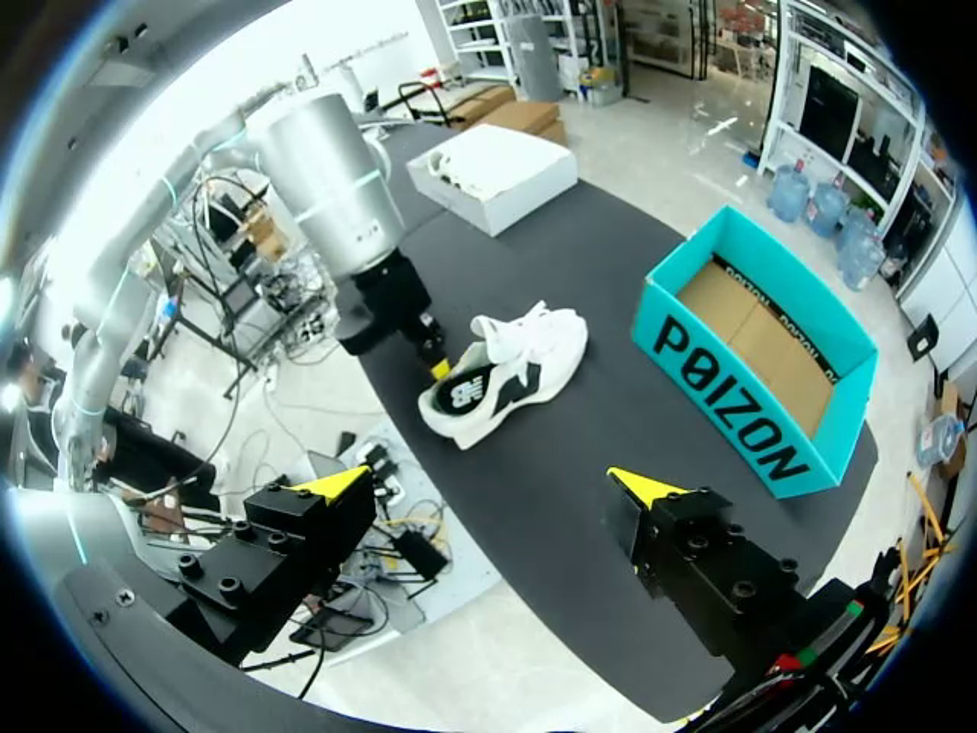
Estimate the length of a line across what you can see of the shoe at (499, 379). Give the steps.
Real span: about 24.6 cm
Opposite edges: (457, 441), (549, 310)
Apparent span = sqrt((549 - 457)^2 + (441 - 310)^2) = 160 px
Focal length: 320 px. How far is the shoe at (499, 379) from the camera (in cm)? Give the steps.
Depth = focal length * real span / apparent span = 320 * 24.6 / 160 = 49.2 cm
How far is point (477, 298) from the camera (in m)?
0.631
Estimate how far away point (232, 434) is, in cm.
162.8
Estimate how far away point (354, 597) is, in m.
0.767
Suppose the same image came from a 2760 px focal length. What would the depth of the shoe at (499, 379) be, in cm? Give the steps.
Depth = focal length * real span / apparent span = 2760 * 24.6 / 160 = 424.4 cm
